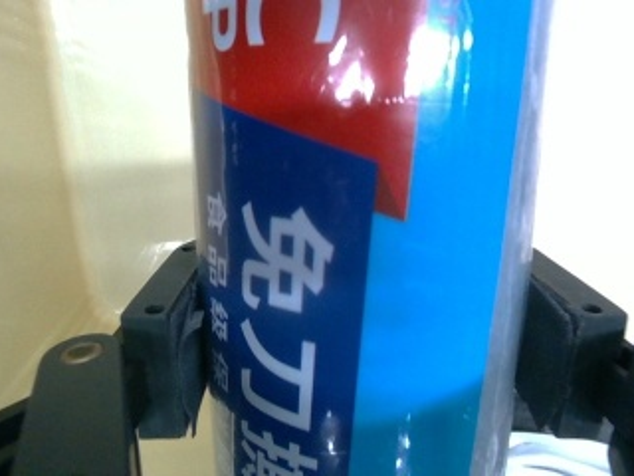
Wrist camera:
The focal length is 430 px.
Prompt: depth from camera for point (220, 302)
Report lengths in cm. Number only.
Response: 7.1

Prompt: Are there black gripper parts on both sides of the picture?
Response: Yes, there are black gripper parts on both the left and the right.

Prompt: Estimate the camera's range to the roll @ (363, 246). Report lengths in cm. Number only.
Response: 5.9

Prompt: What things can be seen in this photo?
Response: A shiny cylinder with a printed wrapper, black gripper parts on both sides of it, and a pale background.

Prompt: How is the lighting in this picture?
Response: It is bright, with a washed-out white background and shiny glare spots on the wrapper.

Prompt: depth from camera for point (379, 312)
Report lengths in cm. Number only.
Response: 6.1

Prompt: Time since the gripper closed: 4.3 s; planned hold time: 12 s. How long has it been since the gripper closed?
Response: It has been 4.3 s since the gripper closed.

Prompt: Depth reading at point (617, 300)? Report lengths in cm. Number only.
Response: 35.6

